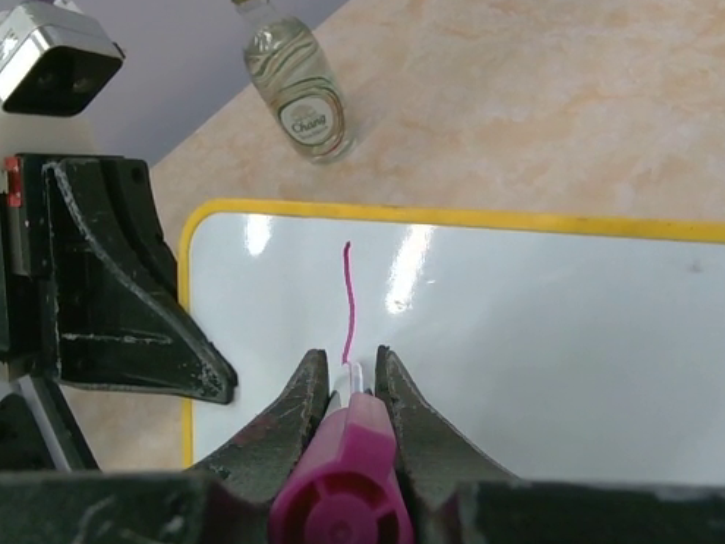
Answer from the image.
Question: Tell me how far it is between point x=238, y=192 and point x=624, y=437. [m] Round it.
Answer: ~0.47 meters

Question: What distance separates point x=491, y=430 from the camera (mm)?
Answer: Maybe 200 millimeters.

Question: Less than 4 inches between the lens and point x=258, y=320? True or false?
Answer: false

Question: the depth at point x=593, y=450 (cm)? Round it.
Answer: Looks like 18 centimeters.

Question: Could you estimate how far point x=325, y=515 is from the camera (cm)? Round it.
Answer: It's 6 centimeters away.

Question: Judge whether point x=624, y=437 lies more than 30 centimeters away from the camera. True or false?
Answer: false

